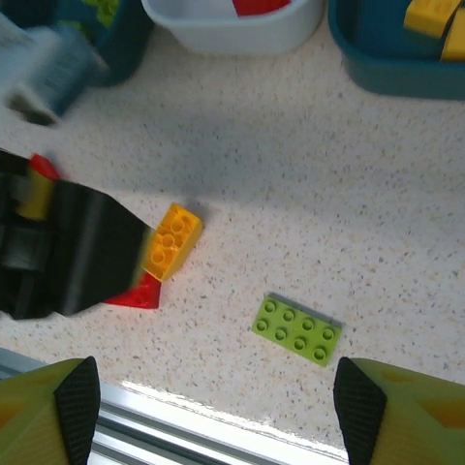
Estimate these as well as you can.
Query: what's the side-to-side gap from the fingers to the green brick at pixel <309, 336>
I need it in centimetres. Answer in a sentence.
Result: Measured left/right from the fingertips, the green brick at pixel <309, 336> sits 7.4 centimetres right.
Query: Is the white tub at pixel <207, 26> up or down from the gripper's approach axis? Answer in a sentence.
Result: To aim directly at the white tub at pixel <207, 26>, the end effector must shift, in its own frame, up.
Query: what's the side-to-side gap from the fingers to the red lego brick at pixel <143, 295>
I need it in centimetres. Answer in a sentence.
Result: Measured left/right from the fingertips, the red lego brick at pixel <143, 295> sits 6.1 centimetres left.
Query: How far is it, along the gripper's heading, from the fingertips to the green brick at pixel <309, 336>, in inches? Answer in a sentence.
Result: Counting only the direction the gripper points, the green brick at pixel <309, 336> is ahead of the jaw tips by 6.2 inches.
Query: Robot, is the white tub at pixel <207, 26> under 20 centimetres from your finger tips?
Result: no
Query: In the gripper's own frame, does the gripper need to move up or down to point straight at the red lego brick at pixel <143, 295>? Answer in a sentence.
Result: To aim directly at the red lego brick at pixel <143, 295>, the end effector must shift, in its own frame, down.
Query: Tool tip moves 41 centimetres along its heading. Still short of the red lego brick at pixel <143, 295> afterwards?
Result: no
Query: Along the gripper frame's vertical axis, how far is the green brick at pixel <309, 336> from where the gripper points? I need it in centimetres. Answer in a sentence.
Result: The up/down offset of the green brick at pixel <309, 336> from the tool axis, in gripper coordinates, is 12.5 centimetres down.
